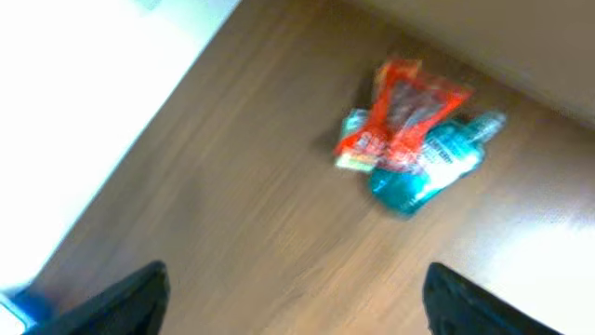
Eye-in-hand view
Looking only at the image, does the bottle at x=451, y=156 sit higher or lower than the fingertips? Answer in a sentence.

The bottle at x=451, y=156 is higher in the image.

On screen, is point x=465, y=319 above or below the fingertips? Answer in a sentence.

In the picture, point x=465, y=319 is below the fingertips.

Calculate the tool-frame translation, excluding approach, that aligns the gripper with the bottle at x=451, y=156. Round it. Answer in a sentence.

The gripper should go 0.20 metres right and 0.08 metres down.

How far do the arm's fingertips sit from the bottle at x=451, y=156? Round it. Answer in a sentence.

I'd put it at 0.36 metres.

